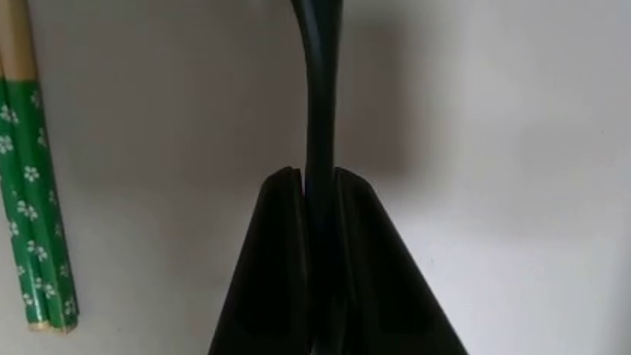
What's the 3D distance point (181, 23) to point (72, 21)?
29 mm
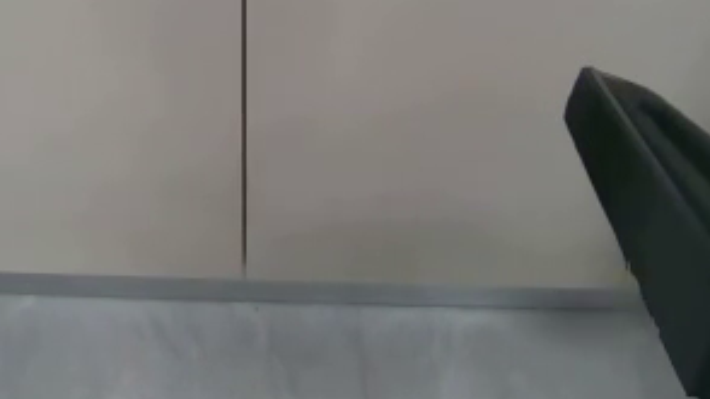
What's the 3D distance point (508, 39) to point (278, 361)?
450 mm
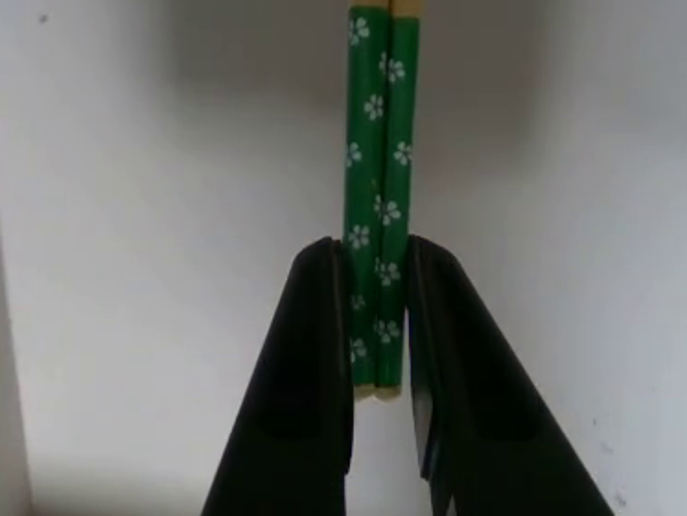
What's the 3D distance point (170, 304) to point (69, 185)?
48 mm
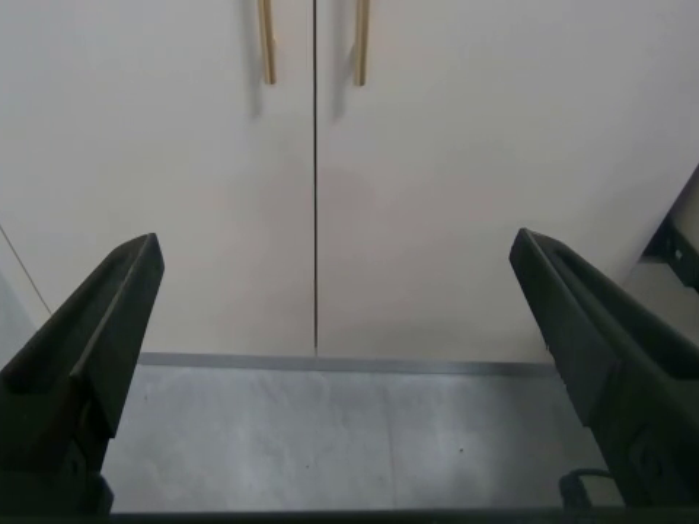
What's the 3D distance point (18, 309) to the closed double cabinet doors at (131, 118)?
383 mm
